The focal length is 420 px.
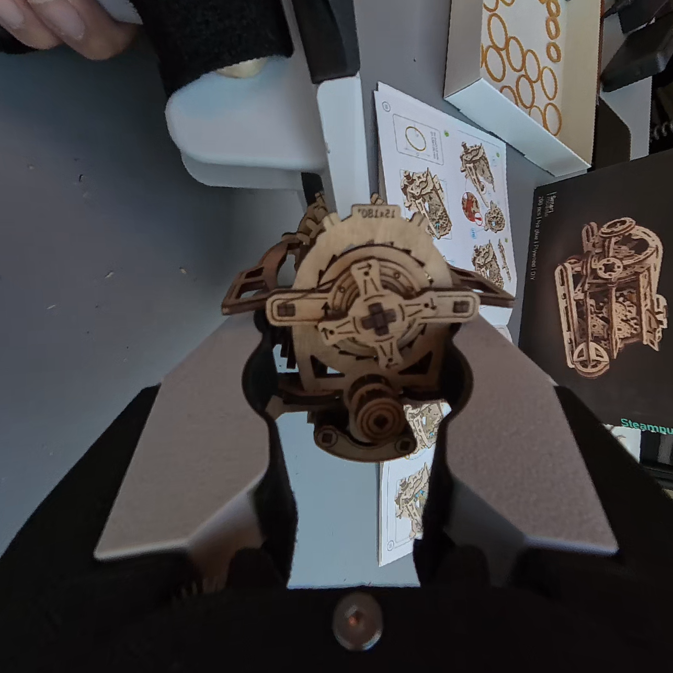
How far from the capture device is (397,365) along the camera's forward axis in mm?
111

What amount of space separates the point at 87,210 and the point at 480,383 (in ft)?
0.546

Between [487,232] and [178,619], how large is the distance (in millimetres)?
314

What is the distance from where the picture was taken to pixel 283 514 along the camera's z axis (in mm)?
80

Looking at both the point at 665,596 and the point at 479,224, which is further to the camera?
the point at 479,224

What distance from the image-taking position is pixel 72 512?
0.070 metres

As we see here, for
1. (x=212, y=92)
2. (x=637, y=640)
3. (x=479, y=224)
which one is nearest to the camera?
(x=637, y=640)

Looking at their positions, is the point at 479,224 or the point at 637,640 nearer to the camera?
the point at 637,640

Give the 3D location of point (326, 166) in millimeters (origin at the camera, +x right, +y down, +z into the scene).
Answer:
(-3, -56, 138)

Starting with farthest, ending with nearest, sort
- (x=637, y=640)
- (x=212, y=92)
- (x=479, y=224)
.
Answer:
(x=479, y=224) > (x=212, y=92) > (x=637, y=640)

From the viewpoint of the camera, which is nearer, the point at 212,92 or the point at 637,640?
the point at 637,640

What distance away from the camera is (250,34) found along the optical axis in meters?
0.120

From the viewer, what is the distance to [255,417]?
8.6 cm

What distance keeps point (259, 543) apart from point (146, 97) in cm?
19.0

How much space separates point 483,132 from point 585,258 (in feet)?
0.424

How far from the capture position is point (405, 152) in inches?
10.49

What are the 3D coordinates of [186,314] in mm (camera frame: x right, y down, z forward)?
(-67, -10, 198)

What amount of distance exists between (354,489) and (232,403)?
18.8 cm

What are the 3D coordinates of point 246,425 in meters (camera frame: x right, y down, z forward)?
(-0.017, 0.017, 0.084)

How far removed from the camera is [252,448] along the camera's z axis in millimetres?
79

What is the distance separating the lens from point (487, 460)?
0.073 meters

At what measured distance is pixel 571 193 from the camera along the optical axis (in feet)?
1.106

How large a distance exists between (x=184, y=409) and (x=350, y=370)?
0.139ft
